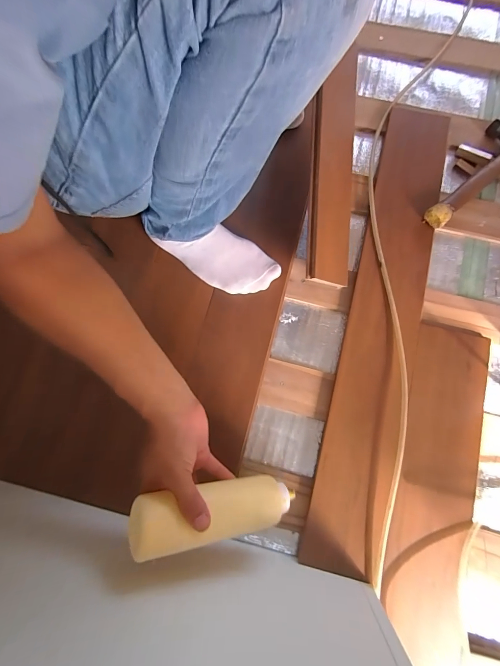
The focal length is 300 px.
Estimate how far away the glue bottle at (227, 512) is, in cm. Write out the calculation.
Opposite edges: (128, 534), (292, 493)
Physical size ≈ 20.2 cm
Size in the image = √((292 − 128)² + (534 − 493)²) = 169 px
Depth = focal length × physical size / size in the image = 300 × 20.2 / 169 = 35.9 cm
